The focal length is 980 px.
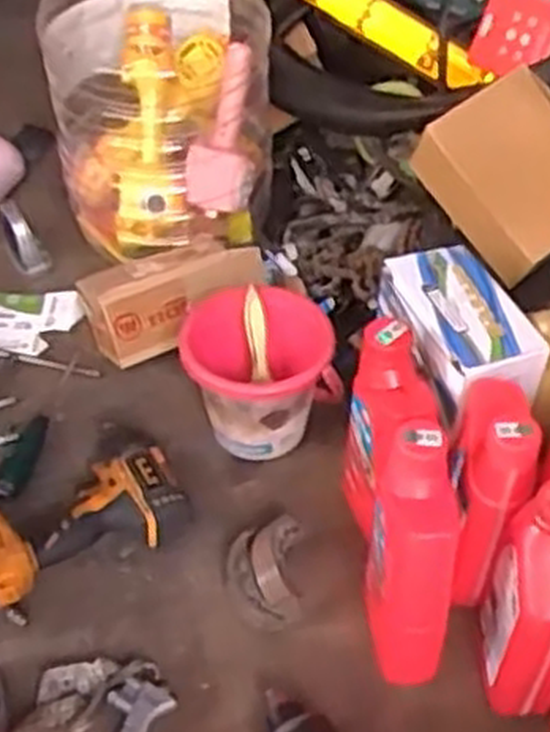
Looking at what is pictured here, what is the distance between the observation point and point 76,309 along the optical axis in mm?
1216

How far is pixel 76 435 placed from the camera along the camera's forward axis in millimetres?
1084

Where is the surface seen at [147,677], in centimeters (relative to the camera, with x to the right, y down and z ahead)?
(-11.3, 27.6, 85.3)

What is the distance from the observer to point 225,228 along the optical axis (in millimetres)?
1243

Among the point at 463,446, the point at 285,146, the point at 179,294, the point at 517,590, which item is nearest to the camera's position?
the point at 517,590

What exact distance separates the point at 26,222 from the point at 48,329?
0.190 meters

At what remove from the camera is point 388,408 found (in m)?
0.862

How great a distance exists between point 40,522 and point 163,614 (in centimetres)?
16.9

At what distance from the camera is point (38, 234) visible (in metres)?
1.325

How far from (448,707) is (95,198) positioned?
0.737 metres

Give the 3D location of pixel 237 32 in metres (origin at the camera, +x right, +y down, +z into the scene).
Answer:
(-0.042, -0.391, 1.218)

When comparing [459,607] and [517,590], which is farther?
[459,607]

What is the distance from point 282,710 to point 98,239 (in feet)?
2.294

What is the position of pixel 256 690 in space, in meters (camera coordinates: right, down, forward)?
(-0.017, 0.292, 0.861)

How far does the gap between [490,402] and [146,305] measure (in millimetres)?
428

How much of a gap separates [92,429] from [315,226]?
15.66 inches

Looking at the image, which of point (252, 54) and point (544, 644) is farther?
point (252, 54)

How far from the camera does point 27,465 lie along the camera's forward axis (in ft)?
3.423

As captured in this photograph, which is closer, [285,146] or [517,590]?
[517,590]

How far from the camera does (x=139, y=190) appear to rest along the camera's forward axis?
117.0 cm

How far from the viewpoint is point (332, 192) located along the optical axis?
4.277 ft

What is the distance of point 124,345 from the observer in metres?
1.113

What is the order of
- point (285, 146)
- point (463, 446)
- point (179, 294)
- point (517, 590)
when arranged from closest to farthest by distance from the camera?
point (517, 590), point (463, 446), point (179, 294), point (285, 146)
